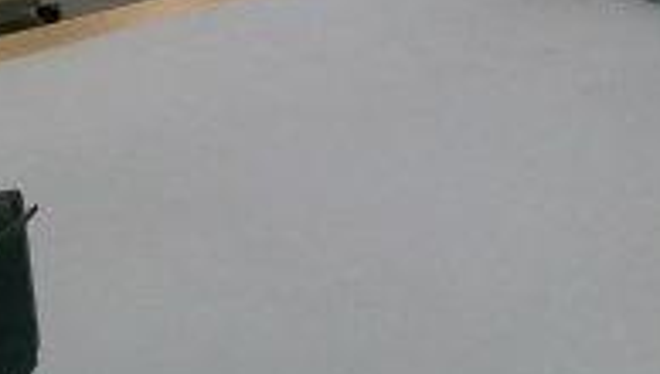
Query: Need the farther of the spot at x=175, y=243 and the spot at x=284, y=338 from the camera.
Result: The spot at x=175, y=243.
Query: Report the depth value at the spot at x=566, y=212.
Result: 269 millimetres.
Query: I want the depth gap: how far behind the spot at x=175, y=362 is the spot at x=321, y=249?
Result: 43 millimetres.
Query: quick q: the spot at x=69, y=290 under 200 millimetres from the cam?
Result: Nope.
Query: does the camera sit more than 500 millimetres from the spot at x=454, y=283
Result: Nope.
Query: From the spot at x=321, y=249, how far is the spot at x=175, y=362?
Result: 66 millimetres.
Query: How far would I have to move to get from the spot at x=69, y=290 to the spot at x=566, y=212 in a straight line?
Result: 174 millimetres.
